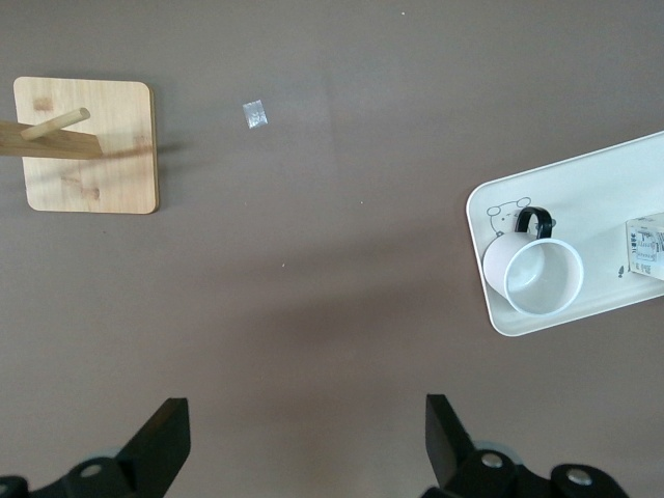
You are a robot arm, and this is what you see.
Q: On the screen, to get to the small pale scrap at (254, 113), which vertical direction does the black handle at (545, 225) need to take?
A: up
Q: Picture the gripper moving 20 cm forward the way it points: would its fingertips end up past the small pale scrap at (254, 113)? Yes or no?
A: no
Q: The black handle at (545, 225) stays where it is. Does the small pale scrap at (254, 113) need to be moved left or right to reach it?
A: right
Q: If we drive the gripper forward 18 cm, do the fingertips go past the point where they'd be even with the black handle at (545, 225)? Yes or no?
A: no
